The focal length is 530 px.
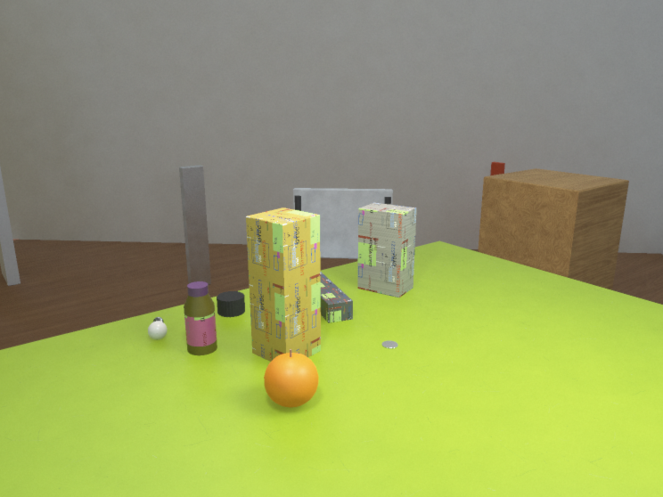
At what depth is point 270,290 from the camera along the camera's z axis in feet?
2.44

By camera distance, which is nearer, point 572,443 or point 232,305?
point 572,443

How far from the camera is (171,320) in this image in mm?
921

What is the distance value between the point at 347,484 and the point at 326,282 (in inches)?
19.21

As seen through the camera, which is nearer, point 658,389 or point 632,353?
point 658,389

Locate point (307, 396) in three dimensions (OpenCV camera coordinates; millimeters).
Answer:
(-29, 181, 653)

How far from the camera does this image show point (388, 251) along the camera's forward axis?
39.57 inches

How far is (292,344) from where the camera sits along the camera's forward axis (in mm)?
760

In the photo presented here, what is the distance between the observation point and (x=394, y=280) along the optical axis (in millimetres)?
1014

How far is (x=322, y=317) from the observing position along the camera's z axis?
3.057ft

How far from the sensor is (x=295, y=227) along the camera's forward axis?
71.9 centimetres

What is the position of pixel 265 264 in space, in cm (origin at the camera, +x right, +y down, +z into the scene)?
(-9.2, 2.3, 74.0)

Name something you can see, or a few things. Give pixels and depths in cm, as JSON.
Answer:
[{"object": "bottle", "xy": [200, 320], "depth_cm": 78.3}, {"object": "box", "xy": [284, 282], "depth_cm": 72.3}, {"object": "bulb", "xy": [157, 329], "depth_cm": 83.4}]

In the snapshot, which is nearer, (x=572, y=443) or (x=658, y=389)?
(x=572, y=443)

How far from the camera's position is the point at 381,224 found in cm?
99.9

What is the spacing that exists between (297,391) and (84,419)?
26.1cm

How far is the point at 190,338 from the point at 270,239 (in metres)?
0.21

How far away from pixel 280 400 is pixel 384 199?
1664mm
